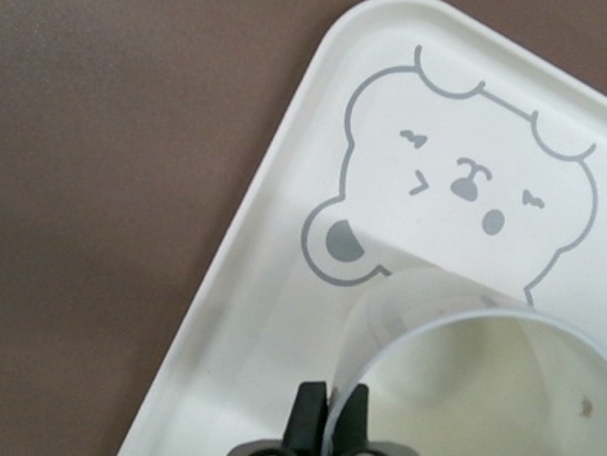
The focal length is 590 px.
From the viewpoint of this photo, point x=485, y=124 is 8.2 in away.
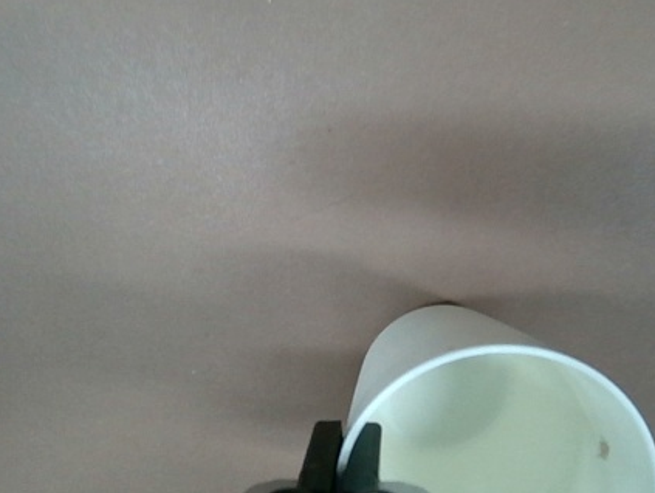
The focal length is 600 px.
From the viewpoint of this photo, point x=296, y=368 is 8.8 in away.
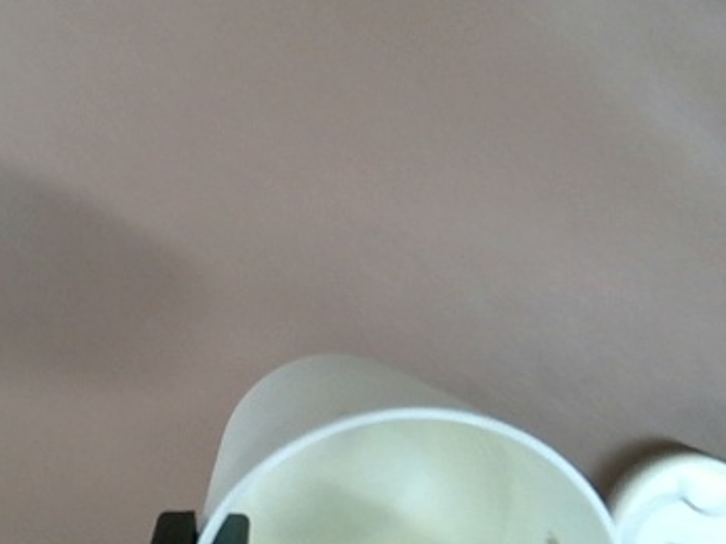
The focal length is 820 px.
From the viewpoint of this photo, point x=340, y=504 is 8.6 in away.
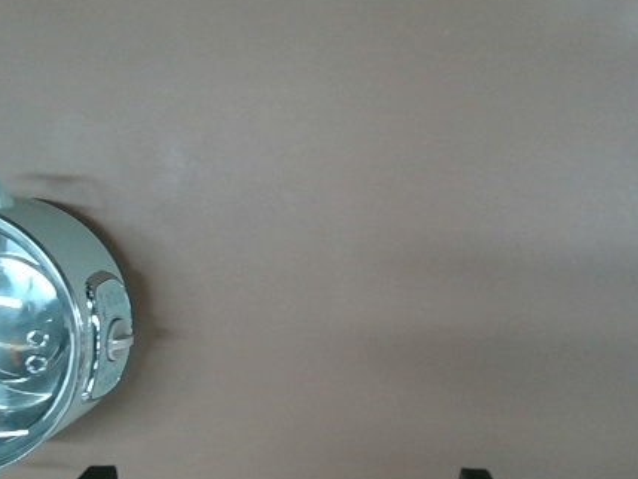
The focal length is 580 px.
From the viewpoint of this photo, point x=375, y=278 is 24.3 in away.
